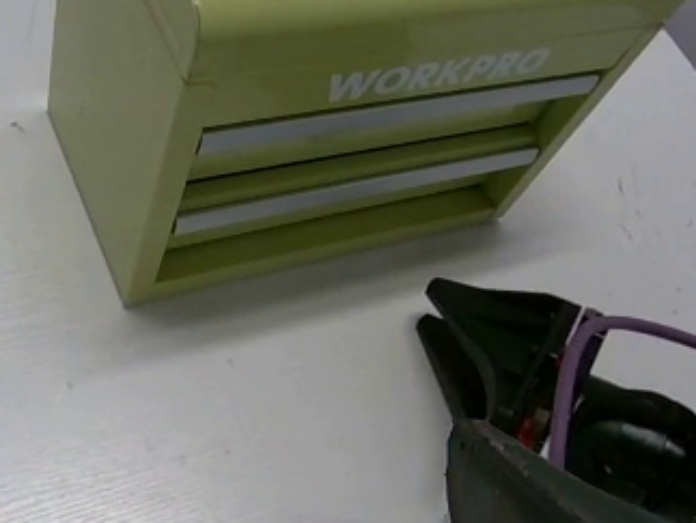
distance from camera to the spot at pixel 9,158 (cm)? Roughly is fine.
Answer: 49 centimeters
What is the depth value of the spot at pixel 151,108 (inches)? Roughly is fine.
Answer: 14 inches
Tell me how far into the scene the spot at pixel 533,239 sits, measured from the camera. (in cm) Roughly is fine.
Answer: 61 centimeters
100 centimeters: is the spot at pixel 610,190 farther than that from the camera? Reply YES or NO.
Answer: NO
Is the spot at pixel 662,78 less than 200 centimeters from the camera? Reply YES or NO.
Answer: YES
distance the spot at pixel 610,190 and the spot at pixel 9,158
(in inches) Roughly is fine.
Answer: 17 inches
